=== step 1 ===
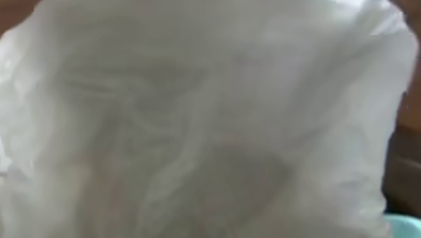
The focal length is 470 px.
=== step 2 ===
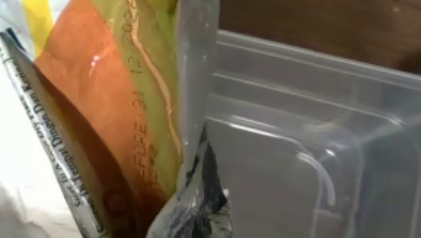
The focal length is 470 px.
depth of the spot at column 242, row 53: 17 cm
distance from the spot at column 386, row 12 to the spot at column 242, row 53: 15 cm
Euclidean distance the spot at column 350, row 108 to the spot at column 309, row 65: 5 cm
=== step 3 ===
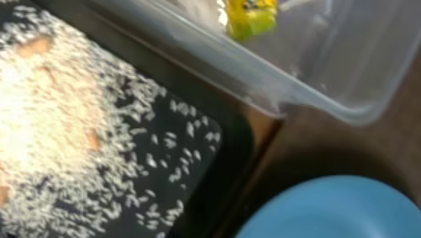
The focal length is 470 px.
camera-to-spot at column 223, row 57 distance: 32 cm
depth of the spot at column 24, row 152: 34 cm
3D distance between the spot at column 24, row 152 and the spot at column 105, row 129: 6 cm
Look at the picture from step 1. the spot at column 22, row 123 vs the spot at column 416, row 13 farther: the spot at column 416, row 13
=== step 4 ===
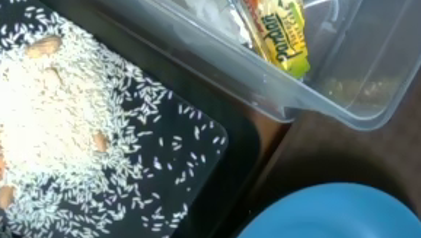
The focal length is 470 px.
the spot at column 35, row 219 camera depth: 34 cm
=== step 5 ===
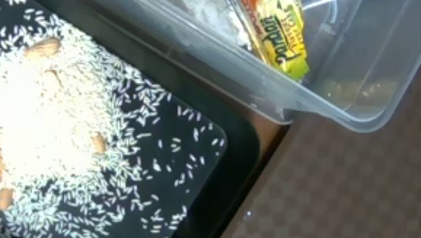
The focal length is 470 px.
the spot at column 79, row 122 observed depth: 35 cm
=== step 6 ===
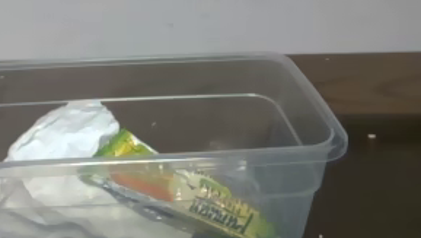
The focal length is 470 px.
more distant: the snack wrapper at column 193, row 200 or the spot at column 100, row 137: the spot at column 100, row 137
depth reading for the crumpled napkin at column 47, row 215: 25 cm
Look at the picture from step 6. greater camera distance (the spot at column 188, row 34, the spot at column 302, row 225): the spot at column 188, row 34
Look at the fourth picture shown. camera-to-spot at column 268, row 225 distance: 40 cm
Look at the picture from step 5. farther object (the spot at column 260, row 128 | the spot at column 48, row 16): the spot at column 260, row 128
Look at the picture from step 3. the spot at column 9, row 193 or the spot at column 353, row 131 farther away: the spot at column 353, row 131
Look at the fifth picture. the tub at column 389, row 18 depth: 37 cm
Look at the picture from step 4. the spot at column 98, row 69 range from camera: 35 cm
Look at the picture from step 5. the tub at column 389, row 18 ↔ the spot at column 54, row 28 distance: 24 cm
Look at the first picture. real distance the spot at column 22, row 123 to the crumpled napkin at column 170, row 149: 4 cm
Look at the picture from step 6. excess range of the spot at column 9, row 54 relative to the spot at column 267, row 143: 22 cm
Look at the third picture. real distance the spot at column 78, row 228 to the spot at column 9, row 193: 6 cm
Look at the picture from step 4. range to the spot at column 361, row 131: 44 cm
